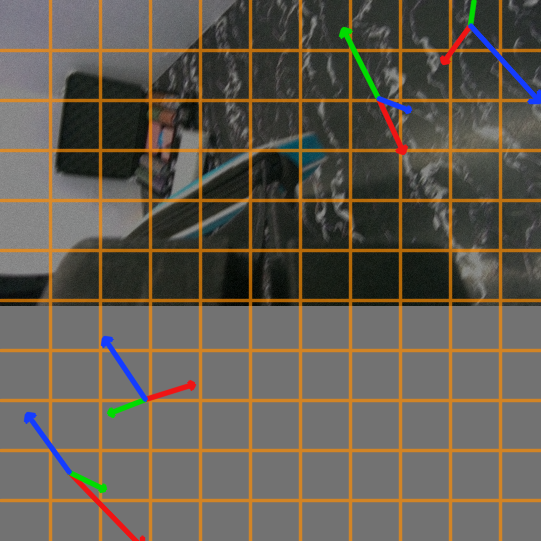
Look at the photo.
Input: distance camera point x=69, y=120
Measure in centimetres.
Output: About 77.4 centimetres from the camera.
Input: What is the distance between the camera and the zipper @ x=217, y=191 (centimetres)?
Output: 17.7 centimetres or so.
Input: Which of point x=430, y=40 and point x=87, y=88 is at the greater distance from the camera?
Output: Point x=87, y=88 is further.
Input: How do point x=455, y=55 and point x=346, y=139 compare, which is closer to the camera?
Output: That's point x=455, y=55.
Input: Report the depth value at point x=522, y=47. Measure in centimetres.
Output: Estimated at 31.0 centimetres.
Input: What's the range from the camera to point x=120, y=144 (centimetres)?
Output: Depth: 85.2 centimetres.
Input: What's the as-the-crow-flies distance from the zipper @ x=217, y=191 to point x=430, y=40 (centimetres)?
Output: That's roughly 36.6 centimetres.
